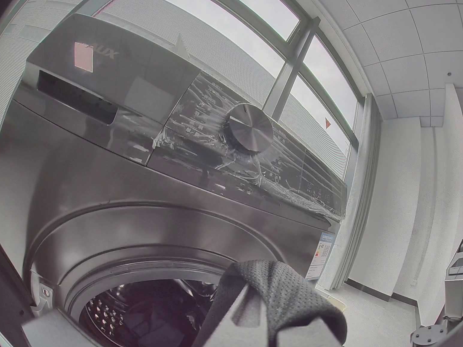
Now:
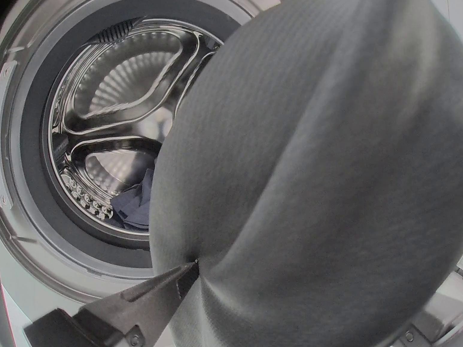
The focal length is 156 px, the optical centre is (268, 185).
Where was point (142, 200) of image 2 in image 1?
[151, 329]
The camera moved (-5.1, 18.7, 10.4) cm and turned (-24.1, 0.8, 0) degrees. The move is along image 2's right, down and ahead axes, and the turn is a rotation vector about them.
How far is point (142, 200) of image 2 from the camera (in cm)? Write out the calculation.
Match in image 1: (151, 329)
Lens distortion: too large to triangulate
Depth by eye ≈ 22.7 cm
